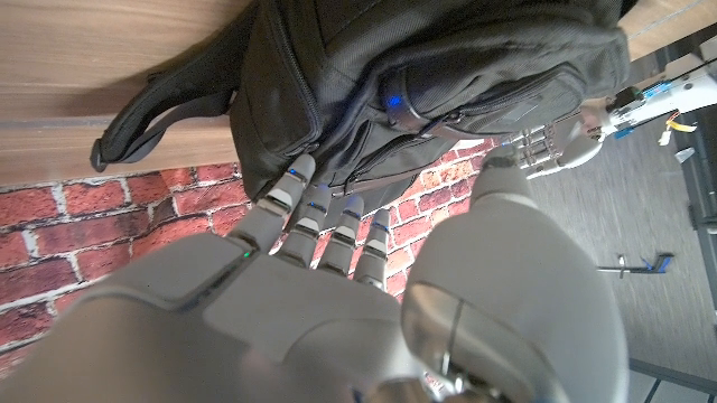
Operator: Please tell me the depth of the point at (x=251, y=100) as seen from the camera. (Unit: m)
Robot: Roughly 0.239 m from the viewpoint.
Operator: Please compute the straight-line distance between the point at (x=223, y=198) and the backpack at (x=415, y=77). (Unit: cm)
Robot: 59.1 cm or so.
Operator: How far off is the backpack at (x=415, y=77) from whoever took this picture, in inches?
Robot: 6.4 in, roughly.
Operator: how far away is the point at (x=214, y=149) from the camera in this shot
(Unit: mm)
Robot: 528 mm, roughly.
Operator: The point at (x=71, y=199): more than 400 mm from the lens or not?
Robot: Yes.
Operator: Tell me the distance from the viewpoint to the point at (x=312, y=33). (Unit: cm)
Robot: Maybe 16.8 cm.
